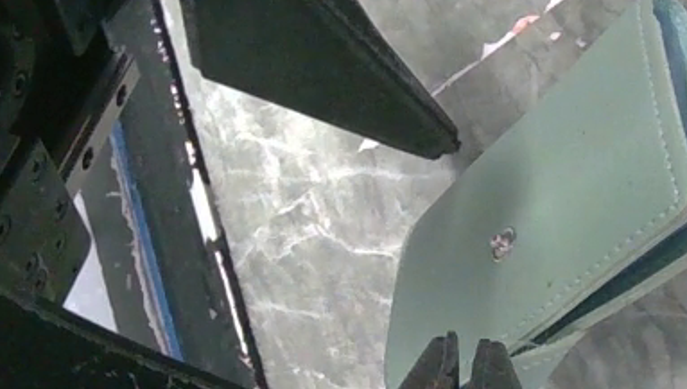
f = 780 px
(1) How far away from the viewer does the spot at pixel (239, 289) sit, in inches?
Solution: ~14.1 inches
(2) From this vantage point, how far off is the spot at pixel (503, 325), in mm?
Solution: ~168 millimetres
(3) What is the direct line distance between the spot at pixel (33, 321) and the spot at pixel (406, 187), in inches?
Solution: ~6.0 inches
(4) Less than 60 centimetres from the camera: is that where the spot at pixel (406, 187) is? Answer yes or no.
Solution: yes
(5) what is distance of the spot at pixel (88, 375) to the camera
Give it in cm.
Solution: ~13.9 centimetres
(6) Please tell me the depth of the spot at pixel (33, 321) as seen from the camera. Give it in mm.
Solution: ~133 millimetres
